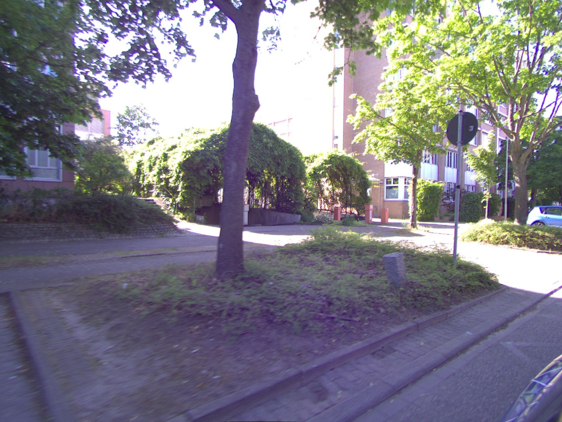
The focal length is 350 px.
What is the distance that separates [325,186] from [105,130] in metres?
30.1

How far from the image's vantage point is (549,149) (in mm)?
29627

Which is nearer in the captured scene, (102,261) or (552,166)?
(102,261)

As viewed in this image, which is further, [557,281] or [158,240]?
[158,240]

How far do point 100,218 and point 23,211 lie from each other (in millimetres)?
2112

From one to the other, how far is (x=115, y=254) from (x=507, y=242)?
1288 cm

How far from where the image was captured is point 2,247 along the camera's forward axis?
813 cm

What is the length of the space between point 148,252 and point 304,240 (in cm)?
370

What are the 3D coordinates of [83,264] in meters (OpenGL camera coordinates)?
(-3.87, -1.01, -6.66)

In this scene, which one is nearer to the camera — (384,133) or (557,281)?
(557,281)

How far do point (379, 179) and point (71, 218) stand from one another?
29122mm

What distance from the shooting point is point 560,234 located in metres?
12.6

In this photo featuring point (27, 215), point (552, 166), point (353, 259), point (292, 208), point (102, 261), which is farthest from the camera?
point (552, 166)

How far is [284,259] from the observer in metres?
6.92

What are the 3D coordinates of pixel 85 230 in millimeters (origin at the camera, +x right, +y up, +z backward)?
(-6048, -568, -10526)

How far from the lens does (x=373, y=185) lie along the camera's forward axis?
35534mm

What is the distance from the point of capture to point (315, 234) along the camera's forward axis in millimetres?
8257

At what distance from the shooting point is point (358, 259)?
6.46 meters

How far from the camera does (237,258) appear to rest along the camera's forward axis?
6445 millimetres

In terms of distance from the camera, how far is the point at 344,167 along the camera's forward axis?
2981 centimetres

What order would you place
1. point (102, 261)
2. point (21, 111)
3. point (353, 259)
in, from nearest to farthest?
1. point (353, 259)
2. point (102, 261)
3. point (21, 111)

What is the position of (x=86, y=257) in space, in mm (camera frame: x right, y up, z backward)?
(-4157, -964, -7268)

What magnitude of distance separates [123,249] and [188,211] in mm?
26888
